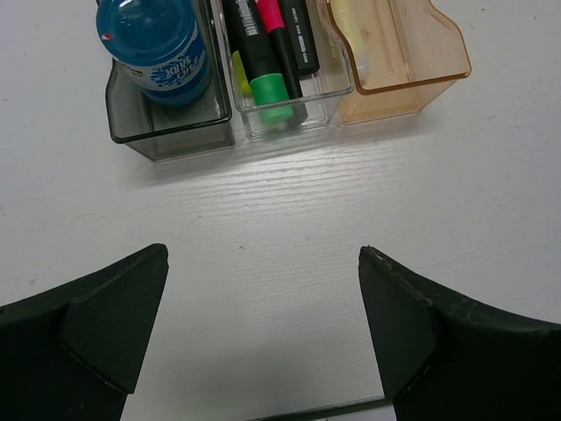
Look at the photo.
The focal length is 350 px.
real distance the pale yellow stick at [351, 17] to the green cap at [273, 92] ... 0.110 m
camera depth of the pale yellow stick at [351, 17] ... 0.297 m
depth to the green cap at [273, 92] ... 0.259 m
range to the blue roll at [156, 45] ... 0.221 m
range to the pink cap at [273, 17] ... 0.272 m
far object the point at [400, 368] vs the point at [546, 97] ... the point at [546, 97]
depth of the point at [475, 75] ... 0.297 m
camera range to the point at [291, 72] ... 0.268 m
